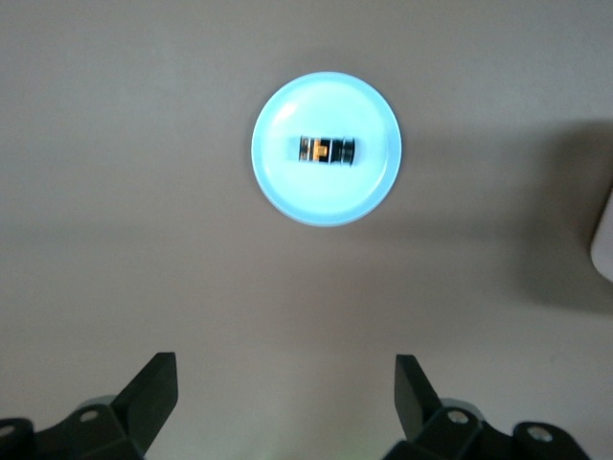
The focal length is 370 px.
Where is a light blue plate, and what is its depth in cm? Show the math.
Location: (322, 104)
Endpoints: (326, 72), (326, 225)
Size in pixels = 225 - 72 = 153 px
Actual size ≈ 18.8 cm
Distance from the camera = focal length * actual size / size in pixels = 370 * 18.8 / 153 = 45.5 cm
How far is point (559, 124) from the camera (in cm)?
45.6
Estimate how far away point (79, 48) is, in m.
0.451
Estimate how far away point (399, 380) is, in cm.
14.5
